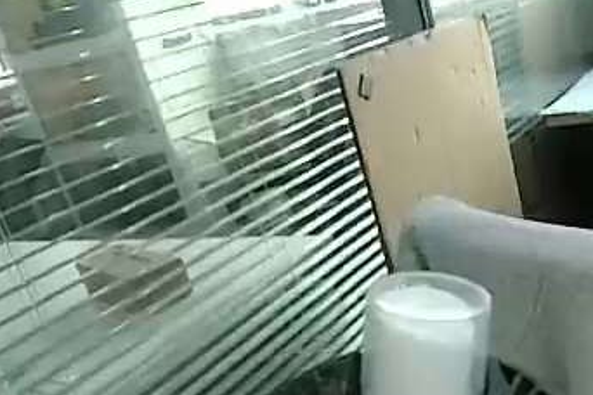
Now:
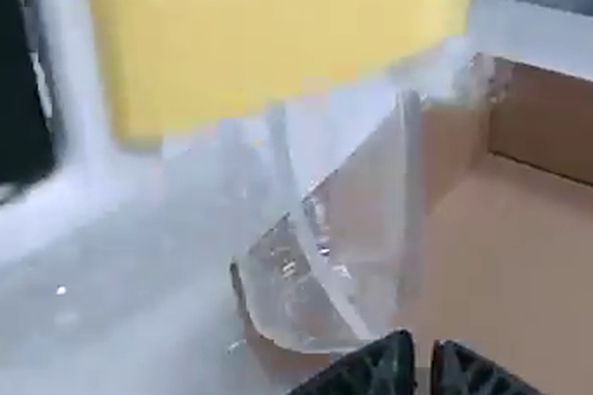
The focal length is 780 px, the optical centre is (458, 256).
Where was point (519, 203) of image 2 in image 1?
out of view
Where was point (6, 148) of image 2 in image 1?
moved
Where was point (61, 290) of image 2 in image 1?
out of view
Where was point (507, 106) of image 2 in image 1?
out of view
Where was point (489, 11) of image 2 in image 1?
out of view
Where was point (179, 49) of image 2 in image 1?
out of view
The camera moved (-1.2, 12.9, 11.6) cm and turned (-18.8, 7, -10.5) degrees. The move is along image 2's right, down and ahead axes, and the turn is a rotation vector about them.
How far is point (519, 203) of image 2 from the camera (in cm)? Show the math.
Same point in image 1: out of view, so can't triangulate
Depth by eye ≈ 32.5 cm
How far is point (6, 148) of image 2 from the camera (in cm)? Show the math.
Same point in image 1: it moved, so can't triangulate
Depth by eye ≈ 9.0 cm
